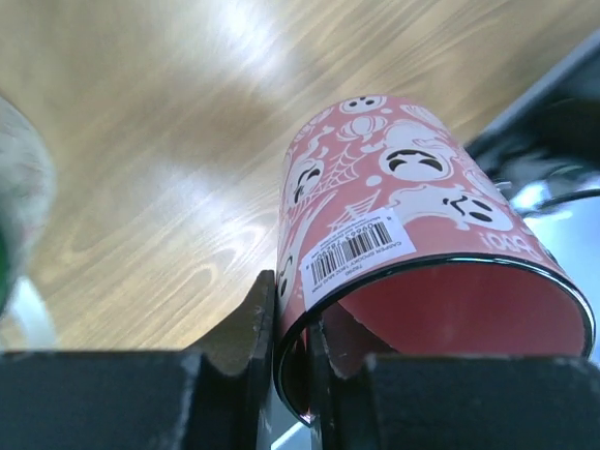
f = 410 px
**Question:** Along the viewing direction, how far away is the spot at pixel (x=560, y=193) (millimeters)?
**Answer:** 410 mm.

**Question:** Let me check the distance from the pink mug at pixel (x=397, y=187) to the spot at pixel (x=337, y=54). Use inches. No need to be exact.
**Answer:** 8 in.

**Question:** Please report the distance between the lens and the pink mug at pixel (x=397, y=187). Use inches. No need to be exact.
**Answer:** 4 in.

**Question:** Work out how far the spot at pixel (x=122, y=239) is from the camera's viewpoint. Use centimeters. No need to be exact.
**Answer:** 26 cm.

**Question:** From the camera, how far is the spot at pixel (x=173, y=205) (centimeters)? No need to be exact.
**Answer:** 27 cm.

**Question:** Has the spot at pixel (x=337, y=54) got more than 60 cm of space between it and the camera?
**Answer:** No.

